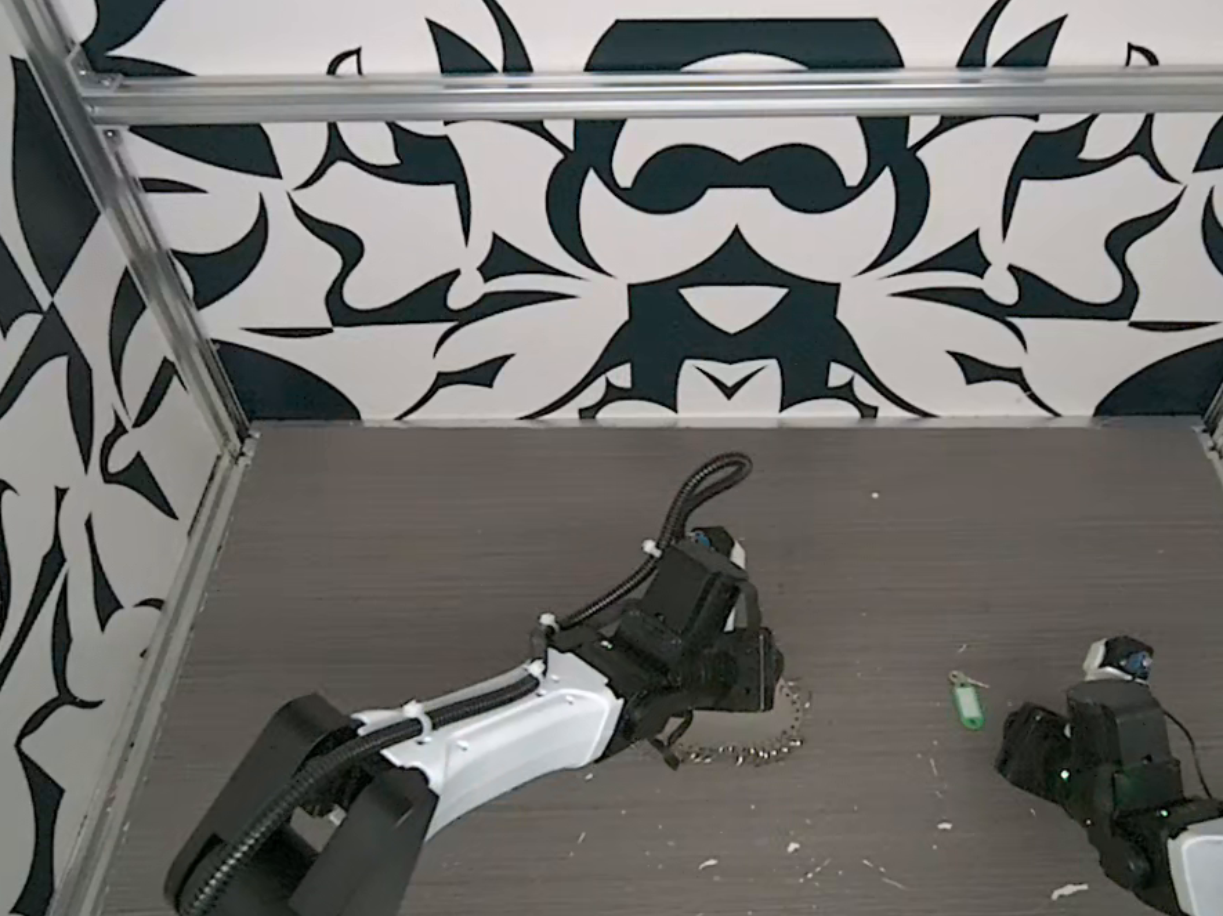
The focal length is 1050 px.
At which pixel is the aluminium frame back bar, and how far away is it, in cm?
(93, 97), 94.9 cm
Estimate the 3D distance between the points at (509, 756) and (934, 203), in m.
0.77
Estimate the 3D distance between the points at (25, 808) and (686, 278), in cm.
80.8
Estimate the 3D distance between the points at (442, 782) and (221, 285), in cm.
82.1
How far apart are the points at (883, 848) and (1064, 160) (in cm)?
68.8
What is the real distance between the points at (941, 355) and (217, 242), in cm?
80.4
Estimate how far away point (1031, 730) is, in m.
0.85
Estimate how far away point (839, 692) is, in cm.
99.8
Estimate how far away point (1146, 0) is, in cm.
92.3
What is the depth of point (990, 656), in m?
1.05
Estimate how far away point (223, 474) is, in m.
1.26
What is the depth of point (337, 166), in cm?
103.3
